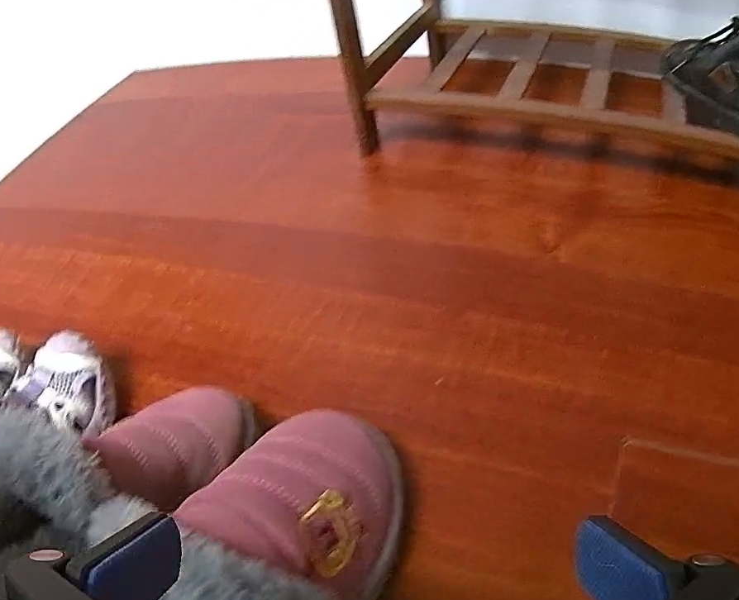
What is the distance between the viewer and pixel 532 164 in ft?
1.657

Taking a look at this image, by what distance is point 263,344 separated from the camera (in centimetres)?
40.0

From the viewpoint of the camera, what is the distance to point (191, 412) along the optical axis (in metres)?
0.309

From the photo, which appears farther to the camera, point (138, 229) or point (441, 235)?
point (138, 229)

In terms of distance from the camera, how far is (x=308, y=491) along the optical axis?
24.9 centimetres

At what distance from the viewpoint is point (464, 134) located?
55.7cm

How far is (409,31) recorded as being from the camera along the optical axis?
597 mm

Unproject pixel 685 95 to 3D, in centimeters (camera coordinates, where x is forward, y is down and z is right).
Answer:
(46.8, -18.6, 27.2)

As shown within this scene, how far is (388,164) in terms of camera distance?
53.6cm

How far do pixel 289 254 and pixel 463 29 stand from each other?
0.363m

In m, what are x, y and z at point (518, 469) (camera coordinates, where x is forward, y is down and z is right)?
(0.304, 0.087, 0.077)

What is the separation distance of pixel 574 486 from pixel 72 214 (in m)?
0.539

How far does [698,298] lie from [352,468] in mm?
258

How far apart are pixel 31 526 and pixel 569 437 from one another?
27.2 centimetres

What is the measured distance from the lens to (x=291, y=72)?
2.425 ft

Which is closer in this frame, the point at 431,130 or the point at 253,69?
the point at 431,130

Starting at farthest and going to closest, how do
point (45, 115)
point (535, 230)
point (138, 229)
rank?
1. point (45, 115)
2. point (138, 229)
3. point (535, 230)
